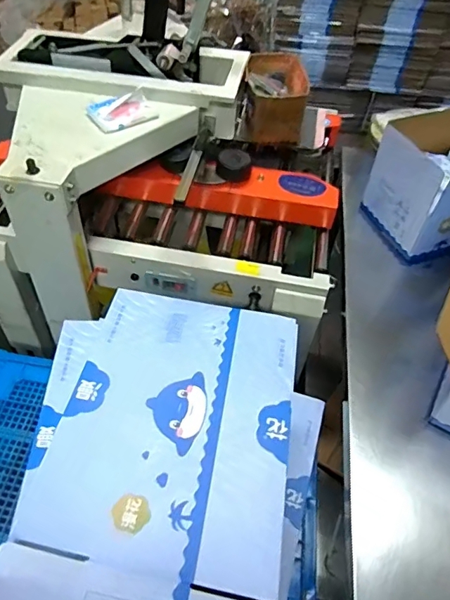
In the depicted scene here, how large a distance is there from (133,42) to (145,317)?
27.94 inches

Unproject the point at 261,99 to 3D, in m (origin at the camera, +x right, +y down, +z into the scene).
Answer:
(0.080, -0.443, 1.052)

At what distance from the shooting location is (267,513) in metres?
0.607

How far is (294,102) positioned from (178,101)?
9.97 inches

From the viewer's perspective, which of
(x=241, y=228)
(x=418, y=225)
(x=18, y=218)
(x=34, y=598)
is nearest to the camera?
(x=34, y=598)

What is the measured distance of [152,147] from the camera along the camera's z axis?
3.326ft

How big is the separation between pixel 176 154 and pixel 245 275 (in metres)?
0.326

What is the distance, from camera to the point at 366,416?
0.826 metres

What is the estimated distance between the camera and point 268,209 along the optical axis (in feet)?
3.835

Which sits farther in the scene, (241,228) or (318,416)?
(241,228)

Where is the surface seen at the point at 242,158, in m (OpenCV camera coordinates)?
(0.037, -0.323, 1.086)

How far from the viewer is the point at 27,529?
0.566 m

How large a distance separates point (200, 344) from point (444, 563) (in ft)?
1.497

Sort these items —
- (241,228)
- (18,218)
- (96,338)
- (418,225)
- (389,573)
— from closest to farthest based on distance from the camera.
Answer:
(389,573), (96,338), (18,218), (418,225), (241,228)

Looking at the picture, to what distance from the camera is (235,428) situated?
674 millimetres

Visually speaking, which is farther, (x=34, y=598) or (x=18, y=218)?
(x=18, y=218)

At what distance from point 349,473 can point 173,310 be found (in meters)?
0.376

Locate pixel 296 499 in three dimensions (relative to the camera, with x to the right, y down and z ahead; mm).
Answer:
(131, 371, 924)

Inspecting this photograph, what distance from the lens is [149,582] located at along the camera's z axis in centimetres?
53.6

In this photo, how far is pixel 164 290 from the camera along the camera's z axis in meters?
1.097

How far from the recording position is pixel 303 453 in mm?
974

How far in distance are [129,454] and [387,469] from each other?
1.355 feet

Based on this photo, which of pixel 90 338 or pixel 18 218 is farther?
pixel 18 218
